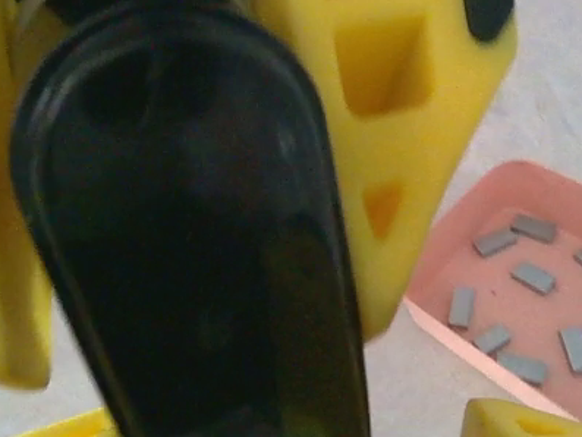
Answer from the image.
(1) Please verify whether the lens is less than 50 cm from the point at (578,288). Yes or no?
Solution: yes
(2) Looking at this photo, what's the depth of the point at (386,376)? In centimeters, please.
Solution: It's about 35.3 cm away.
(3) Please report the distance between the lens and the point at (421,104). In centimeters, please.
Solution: That's 6.4 cm.
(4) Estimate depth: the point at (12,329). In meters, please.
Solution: The camera is 0.060 m from the point at (12,329).
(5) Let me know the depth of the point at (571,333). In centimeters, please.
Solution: The depth is 33.6 cm.
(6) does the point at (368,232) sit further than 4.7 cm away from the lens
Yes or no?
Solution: yes
